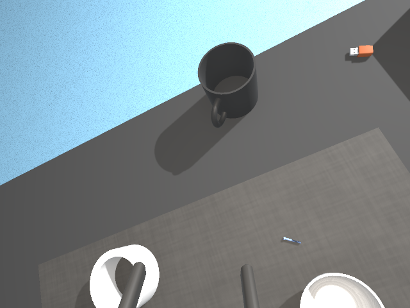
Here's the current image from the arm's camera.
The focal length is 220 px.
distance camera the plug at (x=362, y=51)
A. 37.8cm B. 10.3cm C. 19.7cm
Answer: A. 37.8cm
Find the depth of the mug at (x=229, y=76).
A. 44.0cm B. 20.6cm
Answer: A. 44.0cm
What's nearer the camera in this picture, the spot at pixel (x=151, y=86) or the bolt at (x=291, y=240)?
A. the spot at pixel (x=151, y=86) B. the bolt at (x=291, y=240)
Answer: B. the bolt at (x=291, y=240)
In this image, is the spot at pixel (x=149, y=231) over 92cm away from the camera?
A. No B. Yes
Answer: A. No
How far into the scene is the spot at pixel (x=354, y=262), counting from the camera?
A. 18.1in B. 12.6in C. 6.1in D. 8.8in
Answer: B. 12.6in
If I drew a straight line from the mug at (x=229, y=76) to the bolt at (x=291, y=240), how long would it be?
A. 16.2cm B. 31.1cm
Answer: B. 31.1cm
